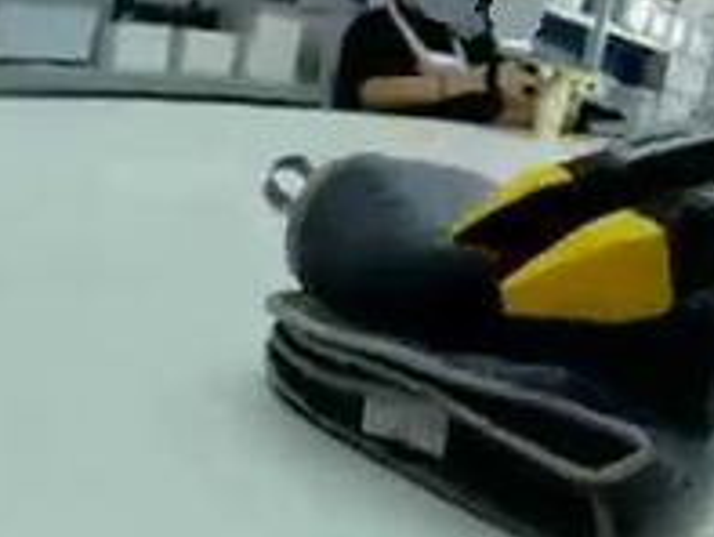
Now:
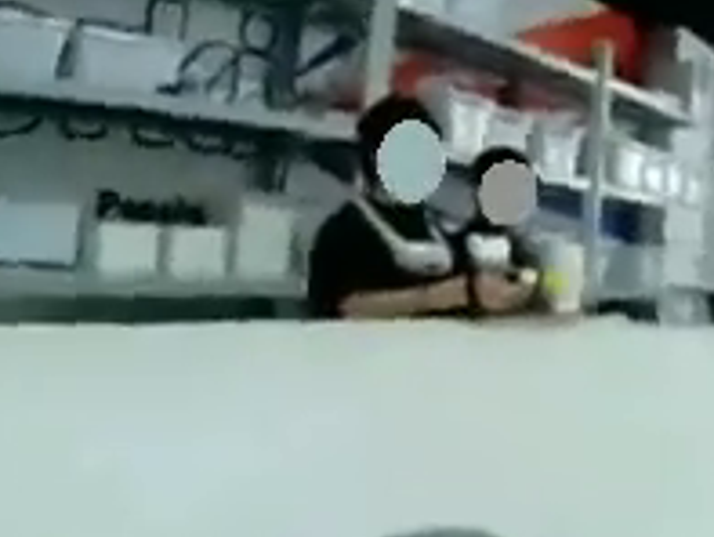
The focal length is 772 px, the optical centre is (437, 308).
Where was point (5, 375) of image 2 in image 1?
[55, 125]
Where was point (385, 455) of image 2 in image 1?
hidden
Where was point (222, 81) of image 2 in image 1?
out of view
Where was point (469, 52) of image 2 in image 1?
out of view
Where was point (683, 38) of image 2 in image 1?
out of view
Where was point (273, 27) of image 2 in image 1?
out of view
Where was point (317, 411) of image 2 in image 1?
hidden
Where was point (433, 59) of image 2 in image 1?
out of view
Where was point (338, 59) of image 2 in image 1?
out of view
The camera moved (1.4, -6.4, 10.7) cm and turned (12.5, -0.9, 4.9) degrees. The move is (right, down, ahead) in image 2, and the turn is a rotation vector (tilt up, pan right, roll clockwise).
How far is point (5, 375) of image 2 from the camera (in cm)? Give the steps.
In image 1: (55, 125)
Lens distortion: too large to triangulate
Estimated depth ≈ 69.3 cm
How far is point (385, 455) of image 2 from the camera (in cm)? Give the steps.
In image 1: hidden, so can't triangulate
Estimated depth ≈ 61.5 cm
